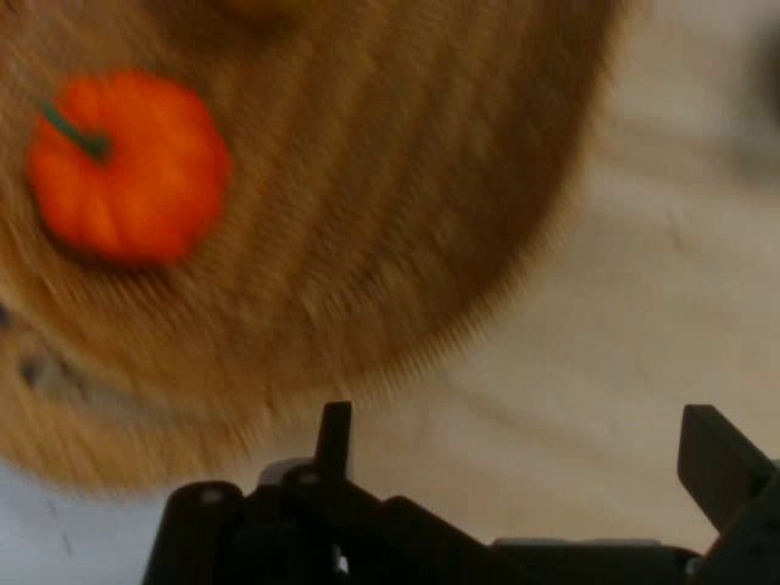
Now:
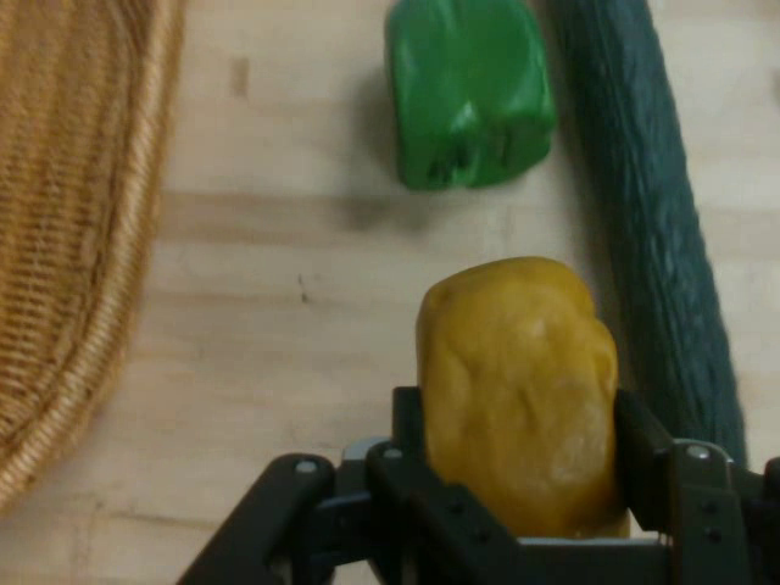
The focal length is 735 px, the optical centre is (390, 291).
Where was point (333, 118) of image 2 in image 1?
[735, 64]
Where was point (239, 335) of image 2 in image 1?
[601, 253]
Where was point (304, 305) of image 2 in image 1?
[670, 239]
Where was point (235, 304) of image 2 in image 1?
[603, 222]
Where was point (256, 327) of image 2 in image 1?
[619, 249]
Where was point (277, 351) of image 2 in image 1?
[635, 276]
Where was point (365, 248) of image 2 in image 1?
[743, 198]
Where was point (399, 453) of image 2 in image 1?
on the gripper
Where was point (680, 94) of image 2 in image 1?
out of view
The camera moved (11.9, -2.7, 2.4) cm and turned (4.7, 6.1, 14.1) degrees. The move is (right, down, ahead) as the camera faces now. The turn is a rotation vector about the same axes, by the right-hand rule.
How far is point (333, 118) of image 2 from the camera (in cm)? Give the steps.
In image 1: (735, 64)
Lens distortion: small
Without the rotation = (735, 64) rotated by (-4.7, -6.1, -14.1) degrees = (584, 73)
Disparity in x = 584 - 333 = 251 px
Pixels from centre = 584 - 390 = 194 px
Depth = (focal length * move right - pixels from centre * move ahead) / disparity = (735 * 11.9 - 194 * 2.4) / 251 = (8746.5 - 465.6) / 251 = 8280.9 / 251 = 33.0 cm
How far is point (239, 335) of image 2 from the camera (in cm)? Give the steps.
In image 1: (601, 253)
Lens distortion: small
Without the rotation = (601, 253) rotated by (-4.7, -6.1, -14.1) degrees = (511, 273)
Disparity in x = 511 - 239 = 272 px
Pixels from centre = 511 - 390 = 121 px
Depth = (focal length * move right - pixels from centre * move ahead) / disparity = (735 * 11.9 - 121 * 2.4) / 272 = (8746.5 - 290.4) / 272 = 8456.1 / 272 = 31.1 cm
